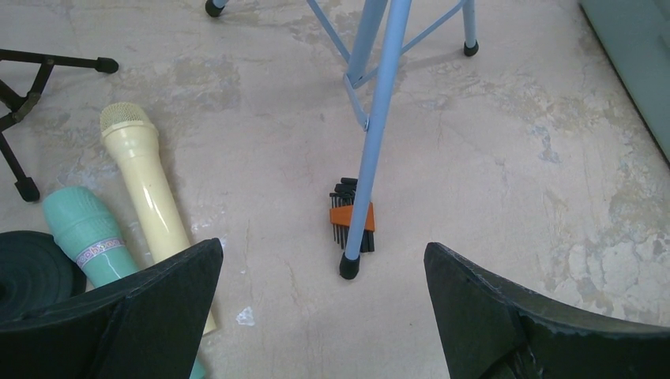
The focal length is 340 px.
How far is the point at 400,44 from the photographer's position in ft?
0.760

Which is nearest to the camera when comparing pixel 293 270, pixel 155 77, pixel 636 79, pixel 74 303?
pixel 74 303

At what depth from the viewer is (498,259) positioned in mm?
380

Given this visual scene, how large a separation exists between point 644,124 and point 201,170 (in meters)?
0.614

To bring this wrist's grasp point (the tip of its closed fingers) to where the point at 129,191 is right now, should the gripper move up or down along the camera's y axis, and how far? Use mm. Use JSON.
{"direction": "up", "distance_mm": 24}

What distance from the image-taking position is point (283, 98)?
1.344 feet

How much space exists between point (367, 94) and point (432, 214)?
0.171 m

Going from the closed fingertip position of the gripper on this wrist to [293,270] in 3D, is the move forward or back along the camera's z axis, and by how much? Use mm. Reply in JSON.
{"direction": "forward", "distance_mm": 190}

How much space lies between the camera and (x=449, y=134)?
0.431m

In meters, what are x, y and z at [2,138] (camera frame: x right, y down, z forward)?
(-0.296, -0.046, 0.297)

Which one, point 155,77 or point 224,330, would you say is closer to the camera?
point 224,330

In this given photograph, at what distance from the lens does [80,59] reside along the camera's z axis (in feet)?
1.139

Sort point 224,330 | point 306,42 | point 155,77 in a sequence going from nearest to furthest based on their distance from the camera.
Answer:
point 224,330
point 155,77
point 306,42

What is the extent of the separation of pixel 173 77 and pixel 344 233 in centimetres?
26.9

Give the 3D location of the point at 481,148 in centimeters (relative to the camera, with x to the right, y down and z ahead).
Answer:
(18.1, -5.5, 43.2)

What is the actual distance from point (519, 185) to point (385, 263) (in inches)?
8.03

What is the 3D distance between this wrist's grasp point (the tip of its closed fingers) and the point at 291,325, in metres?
0.204

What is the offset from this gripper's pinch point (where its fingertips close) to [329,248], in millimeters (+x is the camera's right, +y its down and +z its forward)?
(-3, 35, 205)

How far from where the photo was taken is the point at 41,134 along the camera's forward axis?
1.133 ft

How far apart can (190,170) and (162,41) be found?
0.178 m

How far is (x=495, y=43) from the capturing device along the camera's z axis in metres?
0.506

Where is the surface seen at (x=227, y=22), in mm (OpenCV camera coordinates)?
(-145, -218, 437)

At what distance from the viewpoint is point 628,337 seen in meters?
0.045

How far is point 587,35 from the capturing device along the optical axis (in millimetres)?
548

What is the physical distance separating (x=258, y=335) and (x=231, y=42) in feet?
1.135

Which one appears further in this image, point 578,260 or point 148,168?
point 578,260

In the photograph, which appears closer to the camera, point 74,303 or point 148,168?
point 74,303
